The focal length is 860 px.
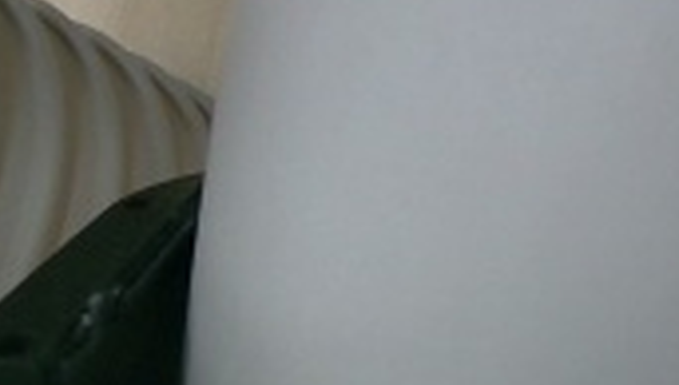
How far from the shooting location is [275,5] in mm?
68

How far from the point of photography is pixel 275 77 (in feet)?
0.220

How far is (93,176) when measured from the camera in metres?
0.135

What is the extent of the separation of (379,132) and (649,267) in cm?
2.0

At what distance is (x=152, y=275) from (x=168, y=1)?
0.496 ft

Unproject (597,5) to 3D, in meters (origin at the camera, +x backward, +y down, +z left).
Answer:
(-0.053, -0.012, -0.016)

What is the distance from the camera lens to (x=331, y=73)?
6.3cm

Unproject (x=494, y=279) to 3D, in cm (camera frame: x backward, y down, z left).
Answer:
(-5.4, 0.6, -1.0)

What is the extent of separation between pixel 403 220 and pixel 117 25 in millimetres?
179

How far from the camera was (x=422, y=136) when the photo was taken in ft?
0.188

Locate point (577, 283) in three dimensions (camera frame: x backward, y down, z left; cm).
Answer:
(-5.2, 0.6, -1.5)

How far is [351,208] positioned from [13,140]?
0.079 m

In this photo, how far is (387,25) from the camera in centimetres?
6.0

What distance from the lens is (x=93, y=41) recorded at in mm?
152

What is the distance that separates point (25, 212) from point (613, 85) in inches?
3.70

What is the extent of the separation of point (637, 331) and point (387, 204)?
1.8 centimetres

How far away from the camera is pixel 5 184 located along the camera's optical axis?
123mm

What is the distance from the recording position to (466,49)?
0.185 feet
